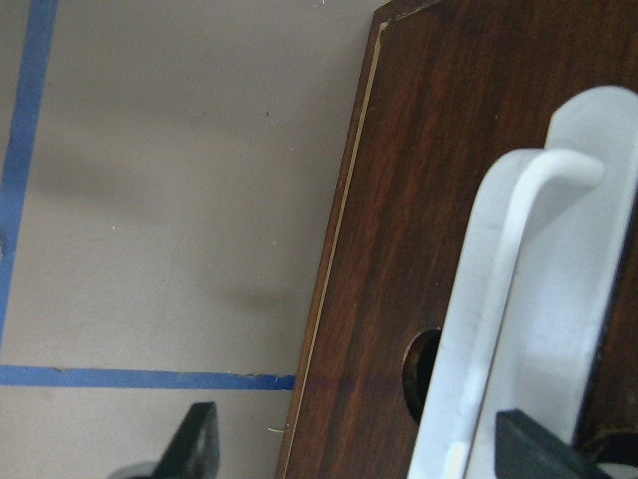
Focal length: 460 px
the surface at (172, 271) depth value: 24.3 cm
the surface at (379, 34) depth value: 25.6 cm
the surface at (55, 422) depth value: 23.0 cm
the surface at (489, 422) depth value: 12.4 cm
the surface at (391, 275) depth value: 21.4 cm
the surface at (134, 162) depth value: 22.6 cm
